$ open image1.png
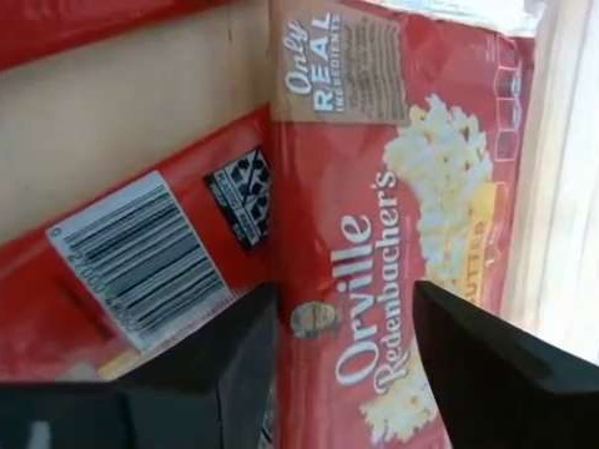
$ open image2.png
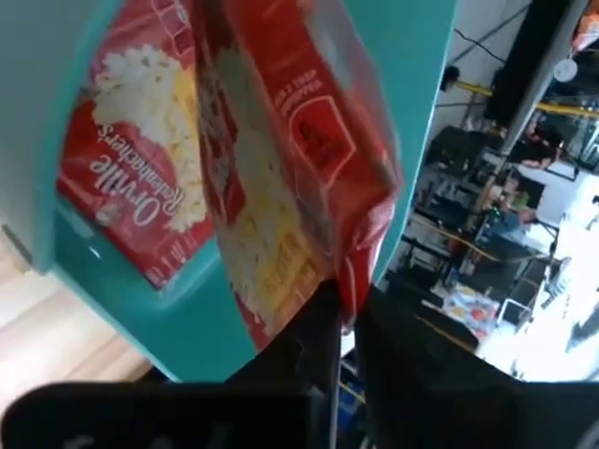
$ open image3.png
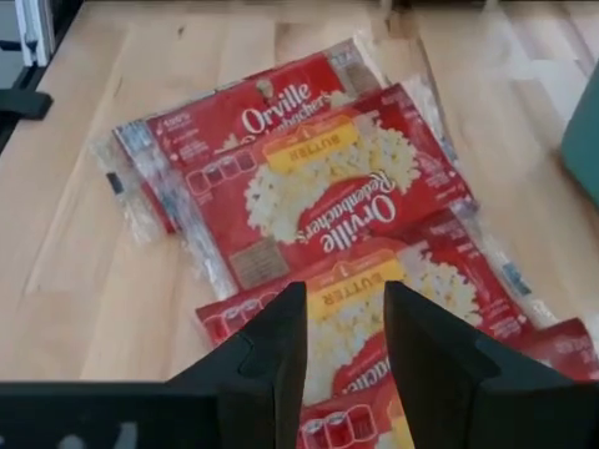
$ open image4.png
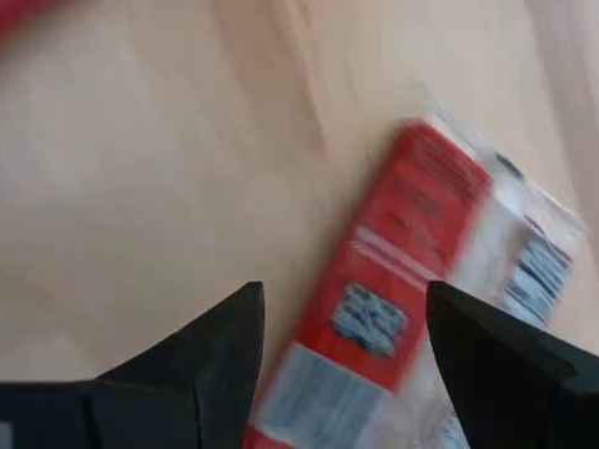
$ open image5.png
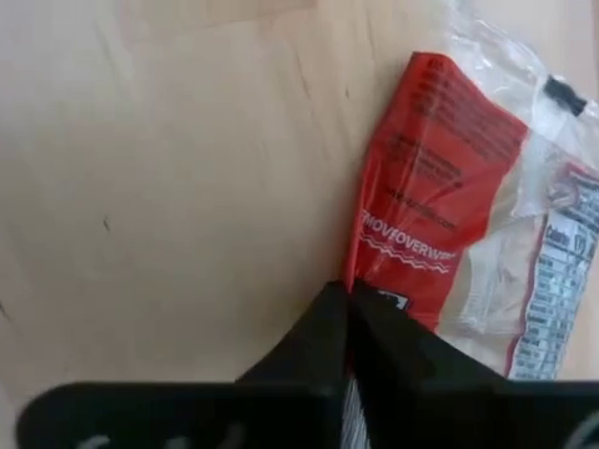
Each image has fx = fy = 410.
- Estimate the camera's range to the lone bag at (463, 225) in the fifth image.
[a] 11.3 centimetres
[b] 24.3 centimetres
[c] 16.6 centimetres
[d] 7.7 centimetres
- [a]
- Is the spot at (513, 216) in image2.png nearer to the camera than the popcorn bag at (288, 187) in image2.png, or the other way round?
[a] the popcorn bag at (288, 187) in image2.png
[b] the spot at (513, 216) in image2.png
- [a]
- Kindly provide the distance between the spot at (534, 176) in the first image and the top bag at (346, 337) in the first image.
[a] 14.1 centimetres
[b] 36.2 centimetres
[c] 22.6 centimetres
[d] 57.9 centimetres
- [a]
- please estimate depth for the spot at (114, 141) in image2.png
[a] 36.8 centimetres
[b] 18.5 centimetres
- [b]
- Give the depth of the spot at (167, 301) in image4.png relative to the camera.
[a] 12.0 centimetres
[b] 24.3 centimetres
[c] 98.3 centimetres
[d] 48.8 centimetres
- [a]
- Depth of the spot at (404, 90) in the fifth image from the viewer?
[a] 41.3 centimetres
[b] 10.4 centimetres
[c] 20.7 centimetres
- [b]
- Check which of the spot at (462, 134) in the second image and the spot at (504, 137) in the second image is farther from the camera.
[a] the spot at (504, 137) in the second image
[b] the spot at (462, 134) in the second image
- [b]
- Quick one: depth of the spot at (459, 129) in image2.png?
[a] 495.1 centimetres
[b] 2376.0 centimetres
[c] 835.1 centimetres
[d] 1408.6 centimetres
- [a]
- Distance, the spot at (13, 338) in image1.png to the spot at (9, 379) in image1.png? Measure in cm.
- 0.9 centimetres
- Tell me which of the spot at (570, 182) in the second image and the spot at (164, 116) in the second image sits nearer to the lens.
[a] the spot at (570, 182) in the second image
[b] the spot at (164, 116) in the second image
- [b]
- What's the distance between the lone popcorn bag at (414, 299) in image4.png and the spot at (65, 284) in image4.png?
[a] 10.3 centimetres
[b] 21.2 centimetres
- [a]
